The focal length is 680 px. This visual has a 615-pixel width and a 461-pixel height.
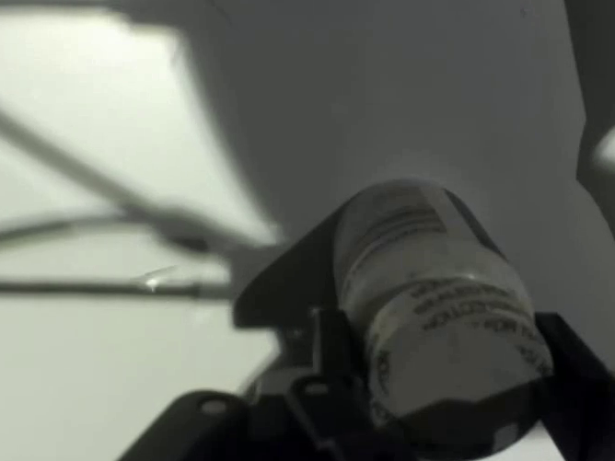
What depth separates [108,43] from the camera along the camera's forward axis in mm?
191

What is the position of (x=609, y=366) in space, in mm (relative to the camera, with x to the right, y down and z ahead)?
(111, 50, 244)

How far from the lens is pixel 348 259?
0.591 feet

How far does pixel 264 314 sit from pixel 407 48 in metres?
0.095

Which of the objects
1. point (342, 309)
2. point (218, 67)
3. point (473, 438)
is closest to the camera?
point (473, 438)

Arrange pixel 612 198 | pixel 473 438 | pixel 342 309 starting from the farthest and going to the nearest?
1. pixel 612 198
2. pixel 342 309
3. pixel 473 438

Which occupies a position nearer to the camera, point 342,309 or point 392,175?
point 342,309

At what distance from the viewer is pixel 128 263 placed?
21.4 centimetres

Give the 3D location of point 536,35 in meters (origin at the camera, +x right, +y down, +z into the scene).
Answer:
(0.067, -0.057, 0.199)

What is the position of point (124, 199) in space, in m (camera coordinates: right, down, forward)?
(-0.055, -0.009, 0.207)

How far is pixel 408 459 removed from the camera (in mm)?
95

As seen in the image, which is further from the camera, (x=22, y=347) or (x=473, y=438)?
(x=22, y=347)

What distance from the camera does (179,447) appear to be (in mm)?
104

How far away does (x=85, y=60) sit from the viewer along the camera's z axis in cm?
19.3

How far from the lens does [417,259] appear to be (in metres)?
0.155

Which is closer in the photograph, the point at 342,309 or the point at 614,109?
the point at 342,309

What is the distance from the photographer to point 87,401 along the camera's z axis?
231mm

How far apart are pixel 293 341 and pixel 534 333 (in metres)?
0.106

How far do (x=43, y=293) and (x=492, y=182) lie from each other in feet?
0.481

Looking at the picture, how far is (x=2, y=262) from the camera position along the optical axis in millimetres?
211

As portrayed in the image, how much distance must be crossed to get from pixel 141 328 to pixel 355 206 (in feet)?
0.268

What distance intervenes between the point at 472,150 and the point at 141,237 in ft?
0.349

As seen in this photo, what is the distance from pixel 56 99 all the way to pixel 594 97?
159 mm
